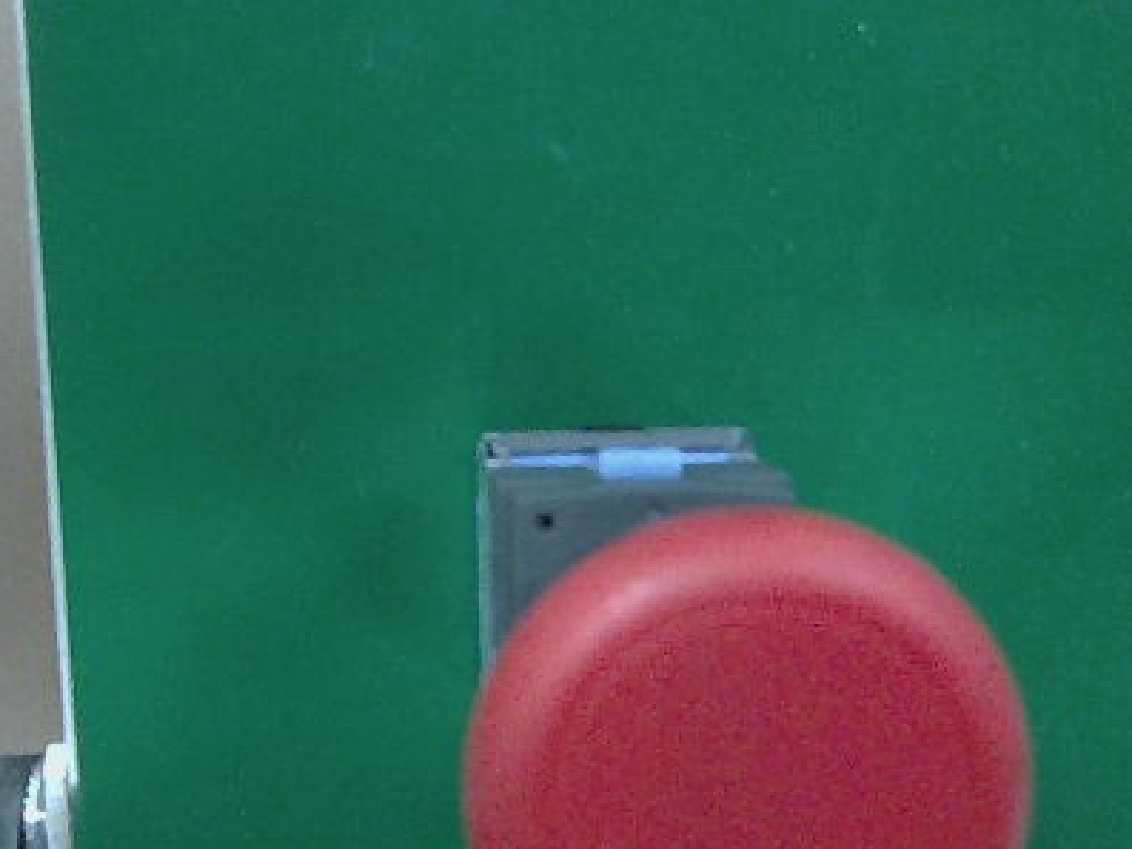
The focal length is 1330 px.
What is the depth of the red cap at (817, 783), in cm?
10.4
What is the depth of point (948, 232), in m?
0.156
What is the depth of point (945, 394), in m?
0.158
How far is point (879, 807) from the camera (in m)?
0.100
